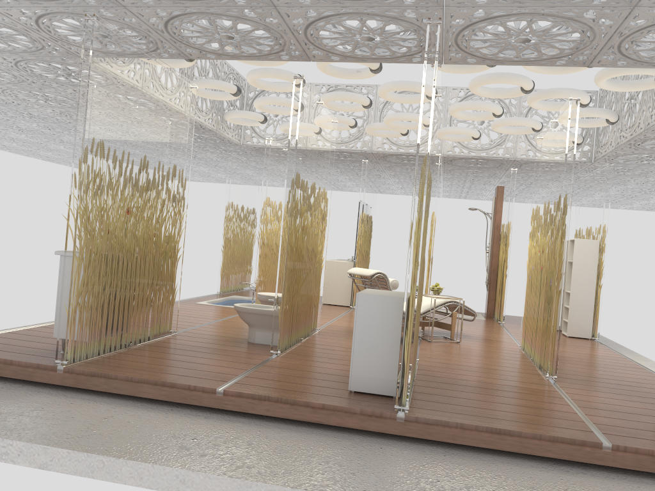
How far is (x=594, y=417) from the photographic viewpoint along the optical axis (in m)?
4.03

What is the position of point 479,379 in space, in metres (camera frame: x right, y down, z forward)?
(1.33, 1.17, 4.97)

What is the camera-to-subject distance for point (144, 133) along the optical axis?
4.97 meters

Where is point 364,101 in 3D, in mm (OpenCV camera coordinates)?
(502, -1927, 7611)

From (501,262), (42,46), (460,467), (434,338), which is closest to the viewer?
(460,467)

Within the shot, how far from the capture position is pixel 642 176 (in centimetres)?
1031

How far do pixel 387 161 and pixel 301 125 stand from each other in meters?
5.90

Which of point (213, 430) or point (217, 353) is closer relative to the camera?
point (213, 430)

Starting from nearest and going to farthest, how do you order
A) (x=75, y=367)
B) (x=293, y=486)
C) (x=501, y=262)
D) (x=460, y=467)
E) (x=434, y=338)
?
1. (x=293, y=486)
2. (x=460, y=467)
3. (x=75, y=367)
4. (x=434, y=338)
5. (x=501, y=262)

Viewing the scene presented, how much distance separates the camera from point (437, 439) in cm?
359

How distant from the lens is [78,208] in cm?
416

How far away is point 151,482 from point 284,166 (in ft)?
22.4

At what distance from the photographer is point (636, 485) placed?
10.6 feet

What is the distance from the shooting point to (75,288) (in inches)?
166

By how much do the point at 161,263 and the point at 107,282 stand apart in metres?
0.90

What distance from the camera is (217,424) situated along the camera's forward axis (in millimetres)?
3693

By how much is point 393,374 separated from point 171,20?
334 cm

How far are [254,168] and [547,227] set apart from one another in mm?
7101

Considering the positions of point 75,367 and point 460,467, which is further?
point 75,367

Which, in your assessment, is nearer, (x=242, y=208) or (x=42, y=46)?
(x=42, y=46)

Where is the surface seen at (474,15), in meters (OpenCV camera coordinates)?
(1.06, -1.66, 4.09)

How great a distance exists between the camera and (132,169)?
4822mm

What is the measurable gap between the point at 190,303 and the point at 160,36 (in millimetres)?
4593
